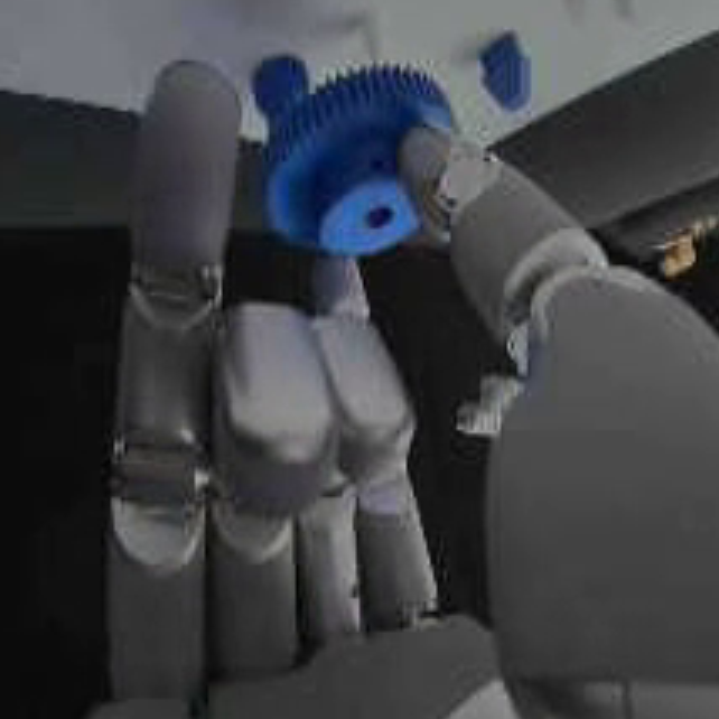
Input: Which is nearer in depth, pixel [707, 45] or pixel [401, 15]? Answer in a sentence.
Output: Pixel [401, 15] is in front.
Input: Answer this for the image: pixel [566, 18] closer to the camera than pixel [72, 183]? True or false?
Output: True
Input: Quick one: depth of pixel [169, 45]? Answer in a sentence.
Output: I'd say 13.3 centimeters.
